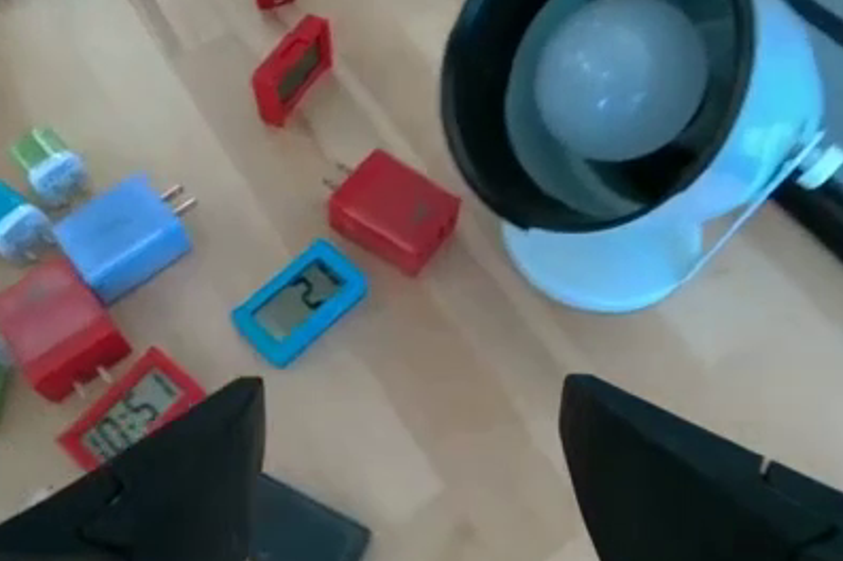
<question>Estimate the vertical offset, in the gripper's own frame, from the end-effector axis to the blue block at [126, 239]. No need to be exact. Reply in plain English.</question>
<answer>The up/down move of the end effector in its own frame that lines it up with the blue block at [126, 239] is 4 cm down.</answer>
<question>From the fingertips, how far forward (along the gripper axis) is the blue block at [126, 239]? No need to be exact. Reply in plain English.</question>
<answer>For the fingertips to be even with the blue block at [126, 239], the arm must advance 24 cm.</answer>
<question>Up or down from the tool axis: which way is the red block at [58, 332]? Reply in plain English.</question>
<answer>For pointing at the red block at [58, 332], the required vertical shift in the gripper frame is down.</answer>
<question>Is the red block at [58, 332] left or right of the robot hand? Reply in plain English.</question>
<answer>With respect to the fingers, the red block at [58, 332] is located on the left.</answer>
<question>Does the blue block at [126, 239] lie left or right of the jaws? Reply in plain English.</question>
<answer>The lateral correction needed for the blue block at [126, 239] is to the left.</answer>
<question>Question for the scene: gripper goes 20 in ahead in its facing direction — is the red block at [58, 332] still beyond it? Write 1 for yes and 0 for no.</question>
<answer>0</answer>
